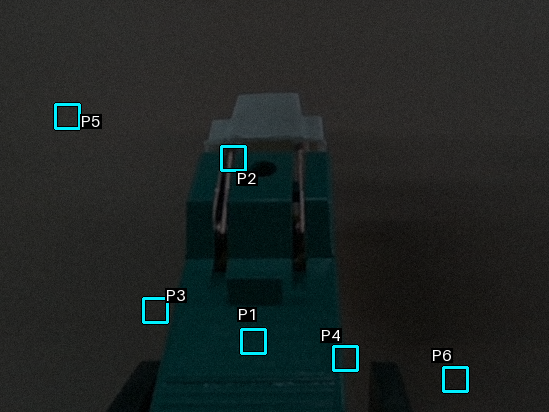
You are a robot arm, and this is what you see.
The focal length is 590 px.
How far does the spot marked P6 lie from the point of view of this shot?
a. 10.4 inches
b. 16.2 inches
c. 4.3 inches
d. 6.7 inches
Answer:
d
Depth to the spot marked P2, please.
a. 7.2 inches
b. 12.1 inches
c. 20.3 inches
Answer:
a
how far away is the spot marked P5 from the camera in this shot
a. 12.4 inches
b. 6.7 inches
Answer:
a
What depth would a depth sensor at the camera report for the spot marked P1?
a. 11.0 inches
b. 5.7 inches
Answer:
b
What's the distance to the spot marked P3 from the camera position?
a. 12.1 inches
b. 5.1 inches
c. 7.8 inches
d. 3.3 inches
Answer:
c
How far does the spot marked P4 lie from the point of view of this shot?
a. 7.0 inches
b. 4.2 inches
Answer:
a
